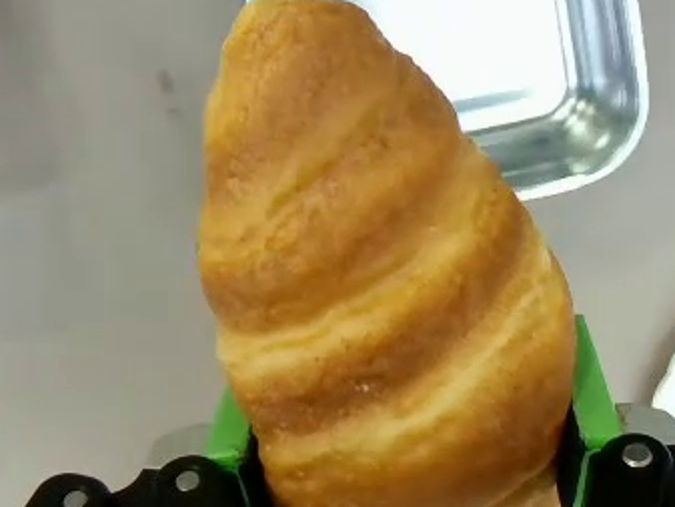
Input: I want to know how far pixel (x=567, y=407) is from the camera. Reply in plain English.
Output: The z-distance from the camera to pixel (x=567, y=407) is 11.7 centimetres.
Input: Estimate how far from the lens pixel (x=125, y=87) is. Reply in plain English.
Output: Pixel (x=125, y=87) sits 29.7 centimetres from the camera.
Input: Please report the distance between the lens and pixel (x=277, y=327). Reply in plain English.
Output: The depth of pixel (x=277, y=327) is 10.7 centimetres.
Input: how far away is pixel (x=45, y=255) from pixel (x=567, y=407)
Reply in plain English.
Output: The distance separating pixel (x=567, y=407) and pixel (x=45, y=255) is roughly 27.0 centimetres.
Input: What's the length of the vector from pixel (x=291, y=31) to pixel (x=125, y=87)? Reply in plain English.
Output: The distance of pixel (x=291, y=31) from pixel (x=125, y=87) is about 21.7 centimetres.
